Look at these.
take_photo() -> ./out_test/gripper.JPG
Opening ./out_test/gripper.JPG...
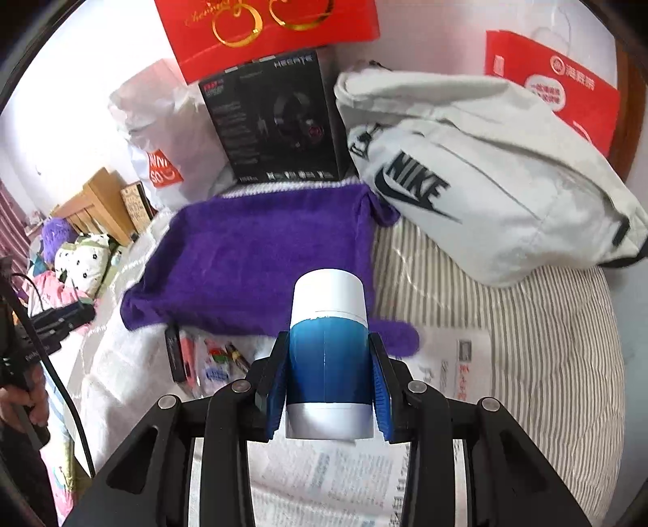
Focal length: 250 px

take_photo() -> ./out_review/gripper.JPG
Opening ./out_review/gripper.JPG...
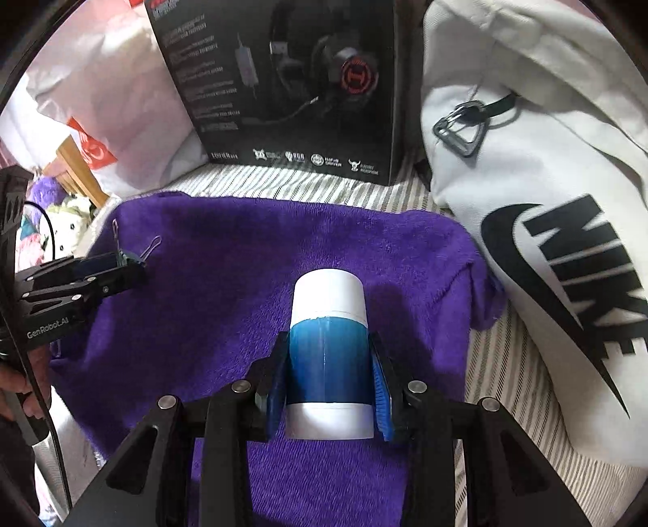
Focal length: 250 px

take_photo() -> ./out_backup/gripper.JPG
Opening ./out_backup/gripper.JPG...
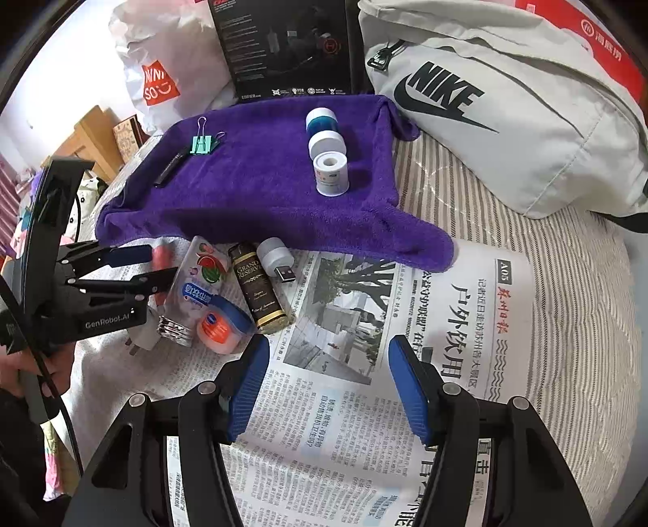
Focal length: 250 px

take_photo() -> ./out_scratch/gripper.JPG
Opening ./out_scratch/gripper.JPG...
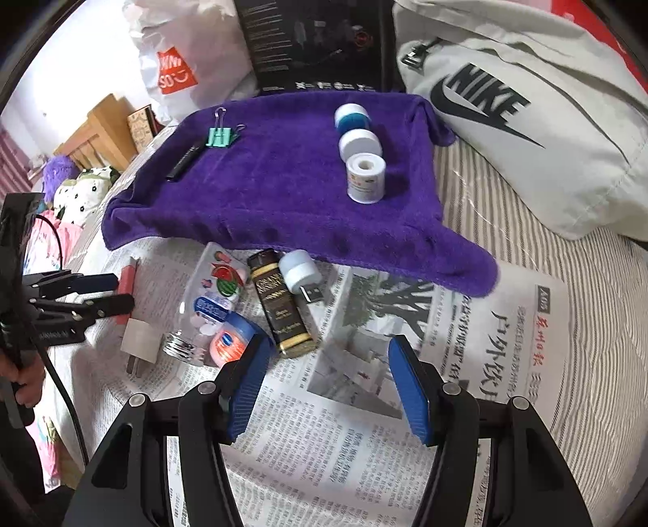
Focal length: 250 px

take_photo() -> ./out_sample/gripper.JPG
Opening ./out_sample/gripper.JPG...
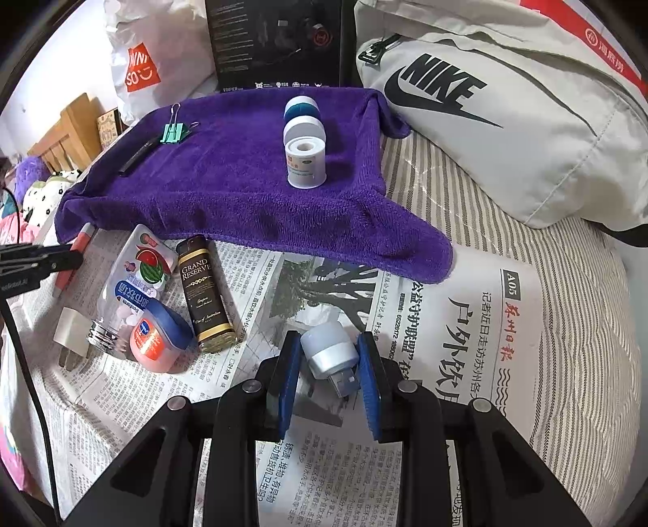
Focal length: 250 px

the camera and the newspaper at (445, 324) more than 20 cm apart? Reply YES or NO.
NO
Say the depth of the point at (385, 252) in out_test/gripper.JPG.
30.1 cm
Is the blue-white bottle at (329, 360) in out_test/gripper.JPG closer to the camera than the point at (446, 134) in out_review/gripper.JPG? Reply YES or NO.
YES
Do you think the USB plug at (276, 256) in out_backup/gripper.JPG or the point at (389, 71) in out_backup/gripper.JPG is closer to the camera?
the USB plug at (276, 256) in out_backup/gripper.JPG
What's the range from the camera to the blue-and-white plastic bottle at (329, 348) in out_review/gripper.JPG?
9.2 cm
